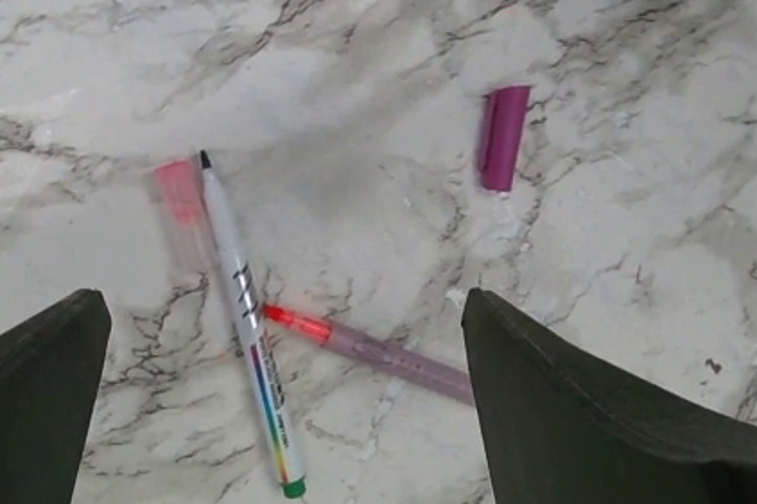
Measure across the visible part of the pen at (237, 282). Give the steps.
Actual size: about 13.5 cm
Opposite edges: (200, 153), (300, 496)
Size in the image = sqrt((300 - 200)^2 + (496 - 153)^2) = 357 px
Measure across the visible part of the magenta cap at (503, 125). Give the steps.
Actual size: about 4.0 cm
Opposite edges: (492, 188), (510, 86)
Size in the image = sqrt((510 - 492)^2 + (188 - 86)^2) = 104 px
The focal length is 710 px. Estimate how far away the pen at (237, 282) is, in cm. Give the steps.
Distance from the camera = focal length * actual size / size in the image = 710 * 13.5 / 357 = 26.8 cm
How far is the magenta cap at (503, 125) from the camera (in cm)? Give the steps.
Distance from the camera = focal length * actual size / size in the image = 710 * 4.0 / 104 = 27.3 cm
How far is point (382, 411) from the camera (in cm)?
28.2
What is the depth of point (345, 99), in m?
0.27
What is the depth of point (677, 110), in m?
0.30
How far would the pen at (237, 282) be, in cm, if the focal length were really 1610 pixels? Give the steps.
Distance from the camera = focal length * actual size / size in the image = 1610 * 13.5 / 357 = 60.9 cm
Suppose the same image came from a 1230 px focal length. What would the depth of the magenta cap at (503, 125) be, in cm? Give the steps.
Distance from the camera = focal length * actual size / size in the image = 1230 * 4.0 / 104 = 47.3 cm
